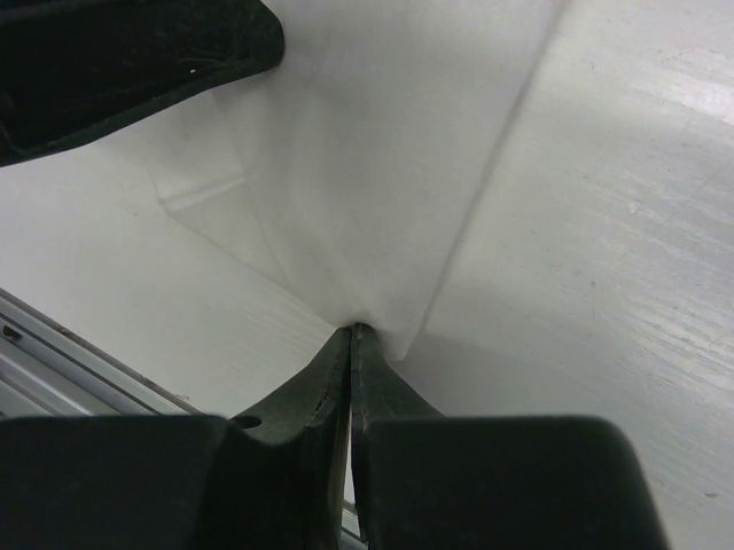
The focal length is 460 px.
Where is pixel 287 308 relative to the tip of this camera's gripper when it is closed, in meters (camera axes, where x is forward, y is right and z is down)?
(0.014, -0.024, -0.008)

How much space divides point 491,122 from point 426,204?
2.9cm

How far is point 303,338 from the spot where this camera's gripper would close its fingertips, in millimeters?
24

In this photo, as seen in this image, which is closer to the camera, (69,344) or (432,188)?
(432,188)

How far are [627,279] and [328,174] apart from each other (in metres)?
0.091

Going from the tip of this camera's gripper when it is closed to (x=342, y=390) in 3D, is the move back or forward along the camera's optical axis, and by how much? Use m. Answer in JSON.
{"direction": "back", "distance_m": 0.058}

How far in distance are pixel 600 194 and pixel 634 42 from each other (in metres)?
0.036

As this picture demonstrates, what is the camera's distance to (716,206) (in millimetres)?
110

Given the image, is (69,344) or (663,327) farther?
(69,344)

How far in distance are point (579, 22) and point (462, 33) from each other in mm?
28

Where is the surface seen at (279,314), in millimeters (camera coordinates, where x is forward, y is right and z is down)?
(165, -33, 13)

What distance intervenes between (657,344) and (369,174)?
0.310 feet

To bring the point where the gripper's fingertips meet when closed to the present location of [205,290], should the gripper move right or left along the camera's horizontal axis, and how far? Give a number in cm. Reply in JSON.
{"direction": "left", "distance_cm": 5.8}

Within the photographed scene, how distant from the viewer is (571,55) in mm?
111

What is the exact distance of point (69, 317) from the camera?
209 mm

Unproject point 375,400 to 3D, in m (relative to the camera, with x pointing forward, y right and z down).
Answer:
(0.085, 0.001, 0.023)

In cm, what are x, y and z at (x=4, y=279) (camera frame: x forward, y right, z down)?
(21.7, -17.7, 0.0)

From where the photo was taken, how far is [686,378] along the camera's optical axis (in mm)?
123

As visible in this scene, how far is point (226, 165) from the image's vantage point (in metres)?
0.155

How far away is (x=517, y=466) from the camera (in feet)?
0.103

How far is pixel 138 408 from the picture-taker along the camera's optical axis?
0.209m

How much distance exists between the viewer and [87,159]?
6.96 inches

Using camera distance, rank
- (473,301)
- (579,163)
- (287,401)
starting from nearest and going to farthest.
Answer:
1. (287,401)
2. (579,163)
3. (473,301)

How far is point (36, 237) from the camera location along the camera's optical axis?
20.1 cm

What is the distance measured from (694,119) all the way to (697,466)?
0.316ft

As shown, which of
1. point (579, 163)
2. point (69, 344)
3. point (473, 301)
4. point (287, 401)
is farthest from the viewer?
point (69, 344)
